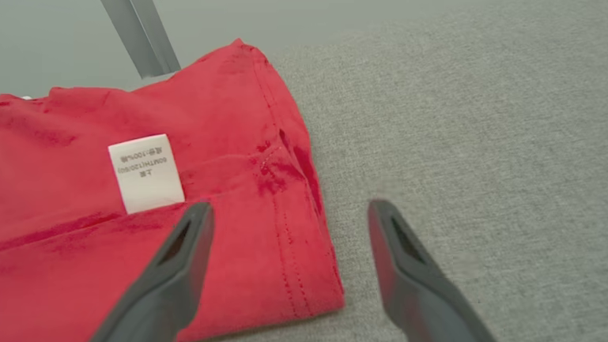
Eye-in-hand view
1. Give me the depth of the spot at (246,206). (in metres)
Approximately 0.164 metres
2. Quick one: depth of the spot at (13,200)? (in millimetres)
Approximately 206 millimetres
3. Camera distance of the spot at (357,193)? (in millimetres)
Approximately 182 millimetres
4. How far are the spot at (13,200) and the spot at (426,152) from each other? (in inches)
Approximately 8.9 inches
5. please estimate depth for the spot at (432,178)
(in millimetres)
Approximately 182 millimetres
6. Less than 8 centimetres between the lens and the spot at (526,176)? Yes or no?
No
